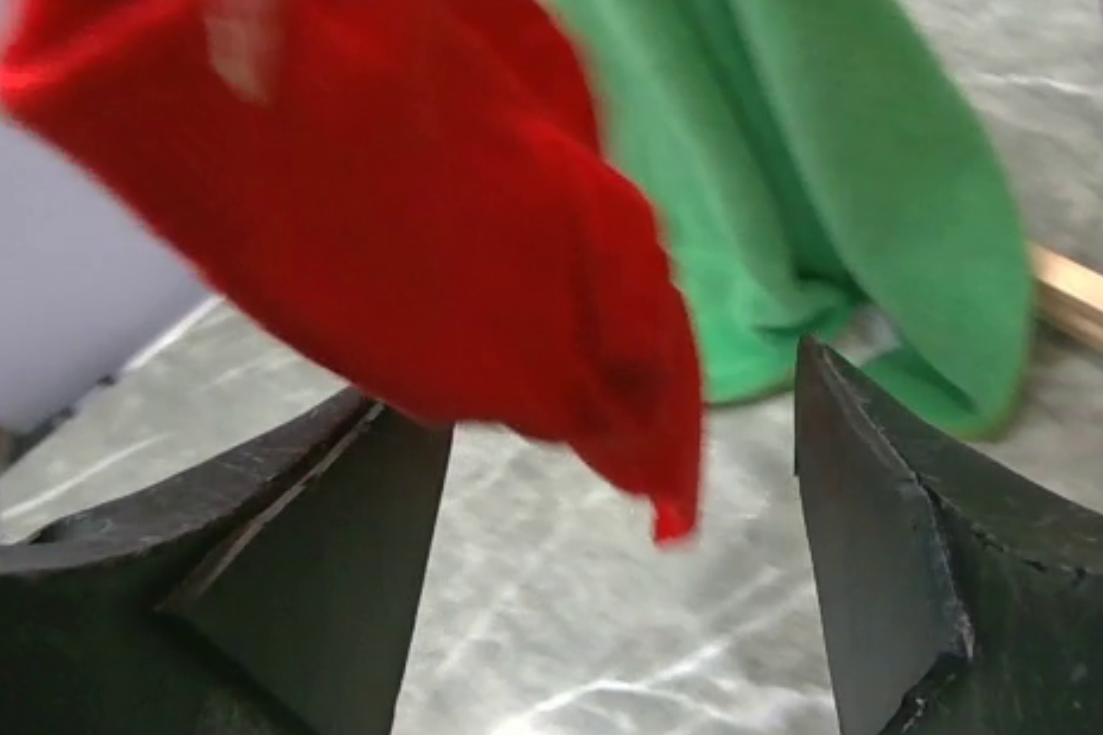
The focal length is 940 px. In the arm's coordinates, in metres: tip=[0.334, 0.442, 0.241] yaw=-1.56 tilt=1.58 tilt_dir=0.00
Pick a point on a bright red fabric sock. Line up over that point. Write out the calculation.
Bright red fabric sock: at (423, 209)
Spot straight below the gripper: (618, 364)
Error right in the picture ≈ 0.004 m
Error up in the picture ≈ -0.020 m, ignoring height (the point only appears above the landing spot because of the viewpoint)
Picture right, in the arm's axes = (cos(yaw), sin(yaw)) = (cos(-1.56), sin(-1.56)) = (0.011, -1.000)
Picture up, in the arm's axes = (-sin(yaw), cos(yaw)) = (1.000, 0.011)
Move = error right × picture right + error up × picture up = 0.004 × (0.011, -1.000) + (-0.020) × (1.000, 0.011) = (-0.020, -0.004) m
Target = tip + move = (0.334, 0.442) + (-0.020, -0.004) = (0.314, 0.438) m
Distance to move = √((-0.020)² + (-0.004)²) = 0.02040 m
Already lined up (within 0.02 m)? 0.02040 ≥ 0.02, so no
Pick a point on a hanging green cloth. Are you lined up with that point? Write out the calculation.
Hanging green cloth: at (824, 112)
Spot straight below the gripper: (618, 364)
Error right in the picture ≈ 0.031 m
Error up in the picture ≈ 0.150 m
Picture right, in the arm's axes = (cos(yaw), sin(yaw)) = (cos(-1.56), sin(-1.56)) = (0.011, -1.000)
Picture up, in the arm's axes = (-sin(yaw), cos(yaw)) = (1.000, 0.011)
Move = error right × picture right + error up × picture up = 0.031 × (0.011, -1.000) + 0.150 × (1.000, 0.011) = (0.150, -0.029) m
Target = tip + move = (0.334, 0.442) + (0.150, -0.029) = (0.484, 0.413) m
Distance to move = √(0.150² + (-0.029)²) = 0.153 m
Lined up (within 0.02 m)? 0.153 ≥ 0.02, so no
